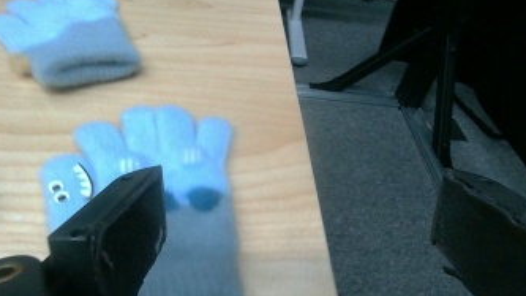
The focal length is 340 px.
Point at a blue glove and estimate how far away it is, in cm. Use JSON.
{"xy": [59, 29], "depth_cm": 22.3}
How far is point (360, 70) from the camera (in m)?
1.217
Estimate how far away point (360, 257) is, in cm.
82.6
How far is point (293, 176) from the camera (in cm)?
17.6
